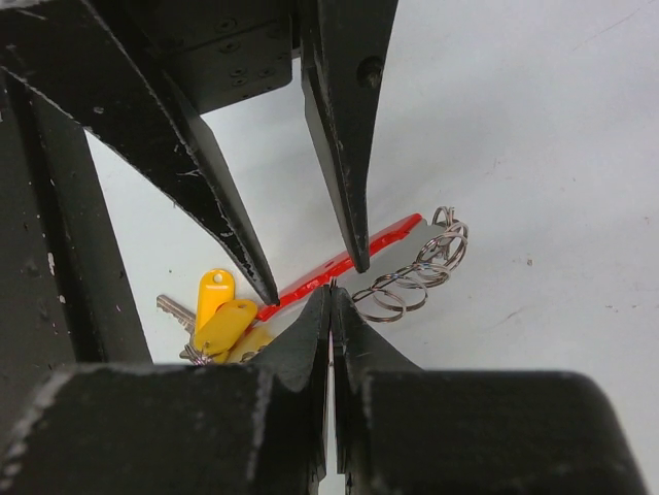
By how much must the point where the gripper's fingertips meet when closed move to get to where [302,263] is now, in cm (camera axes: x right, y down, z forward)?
(-1.9, -0.8, 11.1)

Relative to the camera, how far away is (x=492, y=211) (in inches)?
10.57

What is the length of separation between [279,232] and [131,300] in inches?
4.29

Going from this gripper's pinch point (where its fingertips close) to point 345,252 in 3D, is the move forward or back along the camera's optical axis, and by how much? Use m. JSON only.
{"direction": "forward", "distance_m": 0.112}

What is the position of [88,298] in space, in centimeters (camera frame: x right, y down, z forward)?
(-16.5, 3.2, 26.7)

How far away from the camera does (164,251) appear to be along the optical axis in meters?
0.26

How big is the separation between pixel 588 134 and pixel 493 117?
68 millimetres

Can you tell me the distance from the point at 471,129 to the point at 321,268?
143 mm

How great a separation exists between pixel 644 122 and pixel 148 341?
36.9 cm

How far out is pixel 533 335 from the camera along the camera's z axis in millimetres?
254

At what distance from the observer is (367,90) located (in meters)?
0.11

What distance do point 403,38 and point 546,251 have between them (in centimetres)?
18.2

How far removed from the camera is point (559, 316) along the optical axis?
257 mm

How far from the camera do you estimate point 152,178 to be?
0.11 m

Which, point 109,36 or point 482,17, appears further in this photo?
point 482,17

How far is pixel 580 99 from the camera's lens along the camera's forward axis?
28.6 cm

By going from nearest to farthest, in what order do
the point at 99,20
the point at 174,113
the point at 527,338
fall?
the point at 99,20 < the point at 174,113 < the point at 527,338

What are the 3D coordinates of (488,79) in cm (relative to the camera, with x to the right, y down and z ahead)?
(11.1, -12.2, 28.7)

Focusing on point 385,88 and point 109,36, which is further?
point 385,88

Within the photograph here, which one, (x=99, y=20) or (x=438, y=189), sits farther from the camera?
(x=438, y=189)

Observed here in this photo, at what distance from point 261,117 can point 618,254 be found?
0.849ft

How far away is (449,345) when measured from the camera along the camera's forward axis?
0.826 ft

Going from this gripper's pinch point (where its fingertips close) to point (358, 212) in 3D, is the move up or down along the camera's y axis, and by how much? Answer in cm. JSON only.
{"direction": "up", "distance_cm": 3.0}

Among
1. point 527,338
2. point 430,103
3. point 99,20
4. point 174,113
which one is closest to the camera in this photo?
point 99,20

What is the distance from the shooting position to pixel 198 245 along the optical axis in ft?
0.86

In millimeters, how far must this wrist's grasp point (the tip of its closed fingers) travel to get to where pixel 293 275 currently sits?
112

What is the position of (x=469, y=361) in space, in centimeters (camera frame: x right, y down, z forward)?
(8.4, 6.9, 25.0)
